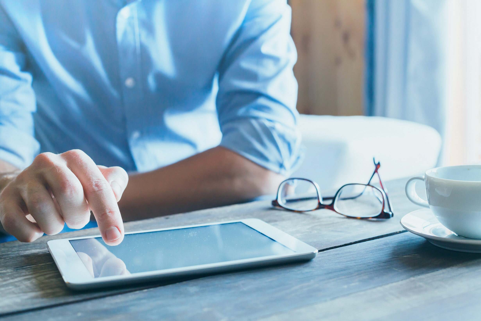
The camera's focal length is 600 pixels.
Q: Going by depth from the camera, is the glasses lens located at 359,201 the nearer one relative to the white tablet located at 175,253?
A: No
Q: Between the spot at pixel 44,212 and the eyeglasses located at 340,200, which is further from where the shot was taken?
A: The eyeglasses located at 340,200
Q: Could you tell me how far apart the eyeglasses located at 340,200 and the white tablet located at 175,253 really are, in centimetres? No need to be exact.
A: About 24 centimetres
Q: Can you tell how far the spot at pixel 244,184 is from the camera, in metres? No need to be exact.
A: About 0.78 metres
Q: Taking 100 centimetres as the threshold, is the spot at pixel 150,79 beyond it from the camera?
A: No
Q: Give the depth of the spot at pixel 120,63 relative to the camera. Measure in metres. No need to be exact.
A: About 0.81 metres
